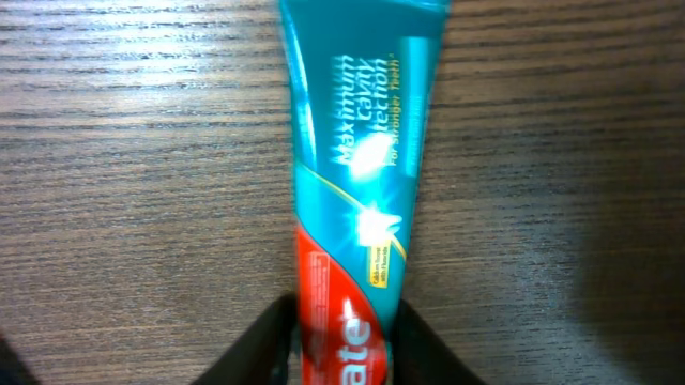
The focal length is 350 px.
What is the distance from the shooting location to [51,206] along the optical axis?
0.086 metres

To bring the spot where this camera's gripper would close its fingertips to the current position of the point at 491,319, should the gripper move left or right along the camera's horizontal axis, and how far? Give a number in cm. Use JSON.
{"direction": "right", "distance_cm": 4.3}

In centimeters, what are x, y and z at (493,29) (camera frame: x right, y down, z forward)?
(3.2, -3.4, 7.2)

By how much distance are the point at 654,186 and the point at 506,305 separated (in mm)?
47

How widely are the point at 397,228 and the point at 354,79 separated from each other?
3.2cm

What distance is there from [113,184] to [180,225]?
0.060ft

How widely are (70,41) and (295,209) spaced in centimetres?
5.9

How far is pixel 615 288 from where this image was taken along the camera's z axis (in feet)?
0.310

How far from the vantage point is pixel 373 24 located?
0.066 meters

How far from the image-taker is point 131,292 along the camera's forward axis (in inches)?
3.73

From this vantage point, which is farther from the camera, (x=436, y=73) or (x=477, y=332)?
(x=477, y=332)

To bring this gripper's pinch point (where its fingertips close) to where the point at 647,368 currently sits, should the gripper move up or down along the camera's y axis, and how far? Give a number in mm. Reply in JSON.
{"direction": "down", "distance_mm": 19}

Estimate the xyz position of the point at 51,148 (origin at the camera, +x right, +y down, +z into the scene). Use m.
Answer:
(-0.068, -0.011, 0.081)

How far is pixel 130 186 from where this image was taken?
84mm

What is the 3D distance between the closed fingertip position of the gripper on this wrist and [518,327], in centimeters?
5.2

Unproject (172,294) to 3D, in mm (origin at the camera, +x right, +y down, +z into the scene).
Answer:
(-47, 28, 95)

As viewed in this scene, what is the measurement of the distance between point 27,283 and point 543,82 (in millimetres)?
140

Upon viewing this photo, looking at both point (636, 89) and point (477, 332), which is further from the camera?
point (477, 332)

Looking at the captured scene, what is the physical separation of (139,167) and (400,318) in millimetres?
71

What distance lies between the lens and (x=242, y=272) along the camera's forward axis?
0.303 feet

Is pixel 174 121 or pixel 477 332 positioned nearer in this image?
pixel 174 121

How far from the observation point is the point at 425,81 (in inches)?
2.77

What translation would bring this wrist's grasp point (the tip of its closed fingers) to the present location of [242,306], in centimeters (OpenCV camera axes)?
(-2.7, -0.2, 0.1)

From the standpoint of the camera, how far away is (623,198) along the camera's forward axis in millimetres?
85

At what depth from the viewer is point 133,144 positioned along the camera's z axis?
3.17 inches
